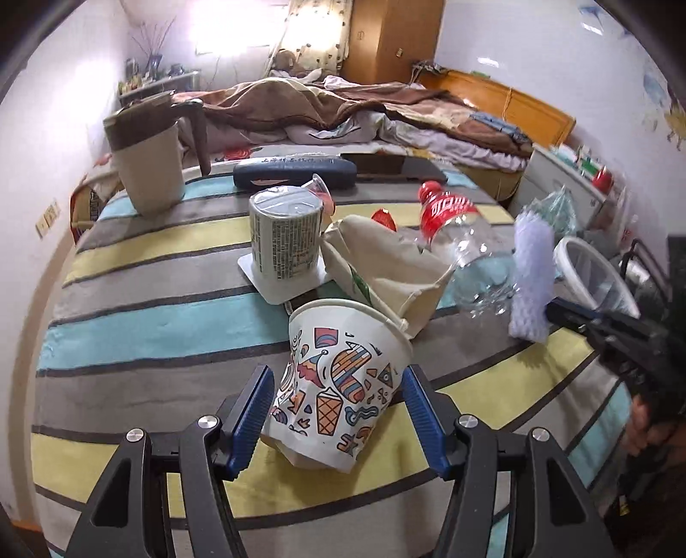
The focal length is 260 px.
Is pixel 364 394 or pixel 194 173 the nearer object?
pixel 364 394

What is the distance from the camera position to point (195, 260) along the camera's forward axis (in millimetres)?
198

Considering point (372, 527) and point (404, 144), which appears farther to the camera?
point (404, 144)

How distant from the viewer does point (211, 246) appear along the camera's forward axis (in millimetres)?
210

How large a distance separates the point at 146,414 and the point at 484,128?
1.384 meters

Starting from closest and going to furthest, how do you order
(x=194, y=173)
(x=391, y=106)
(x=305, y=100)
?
(x=194, y=173) → (x=305, y=100) → (x=391, y=106)

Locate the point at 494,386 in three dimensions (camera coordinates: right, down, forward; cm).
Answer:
(10.9, 6.0, 15.7)

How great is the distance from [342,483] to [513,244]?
0.308 meters

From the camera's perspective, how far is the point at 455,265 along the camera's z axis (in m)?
0.176

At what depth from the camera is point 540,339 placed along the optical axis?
16.8cm

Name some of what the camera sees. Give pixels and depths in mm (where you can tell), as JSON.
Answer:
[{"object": "tin can", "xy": [285, 232], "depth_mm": 152}, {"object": "dark glasses case", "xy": [296, 172]}, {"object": "patterned paper cup", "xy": [339, 382], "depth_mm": 111}]

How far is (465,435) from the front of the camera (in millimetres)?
68

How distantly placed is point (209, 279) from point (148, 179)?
153mm

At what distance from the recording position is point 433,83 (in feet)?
4.826

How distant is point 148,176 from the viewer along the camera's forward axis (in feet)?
0.658

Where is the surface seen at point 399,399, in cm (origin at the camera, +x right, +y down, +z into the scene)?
(3.6, 5.9, 14.8)

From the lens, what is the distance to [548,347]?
7.14 inches

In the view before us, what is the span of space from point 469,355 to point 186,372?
0.192m
